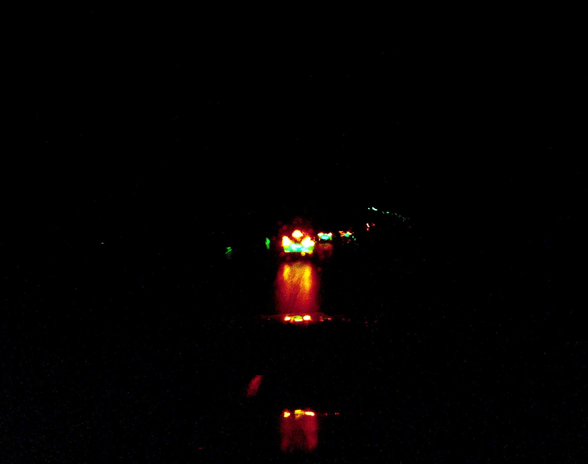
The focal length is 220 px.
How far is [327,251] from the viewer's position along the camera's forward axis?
51.8 ft

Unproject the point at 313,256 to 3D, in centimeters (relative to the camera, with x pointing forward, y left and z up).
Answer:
(1256, -85, -143)

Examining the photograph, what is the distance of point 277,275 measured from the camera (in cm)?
749

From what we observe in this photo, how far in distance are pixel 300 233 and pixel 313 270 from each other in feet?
13.2

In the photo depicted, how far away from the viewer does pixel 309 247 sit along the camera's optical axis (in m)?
12.1

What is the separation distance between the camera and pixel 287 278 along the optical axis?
7.13 metres

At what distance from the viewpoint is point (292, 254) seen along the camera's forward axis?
11900 mm

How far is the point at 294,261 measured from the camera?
11416 millimetres

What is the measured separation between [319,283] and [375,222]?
576 inches

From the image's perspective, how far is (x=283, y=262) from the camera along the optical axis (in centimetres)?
1161

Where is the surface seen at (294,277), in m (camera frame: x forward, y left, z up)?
(7.21, 0.11, -1.52)

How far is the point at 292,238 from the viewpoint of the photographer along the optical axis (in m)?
12.0

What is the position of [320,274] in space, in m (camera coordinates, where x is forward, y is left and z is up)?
(7.74, -0.77, -1.52)

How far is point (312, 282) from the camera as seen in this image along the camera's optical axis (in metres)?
6.69
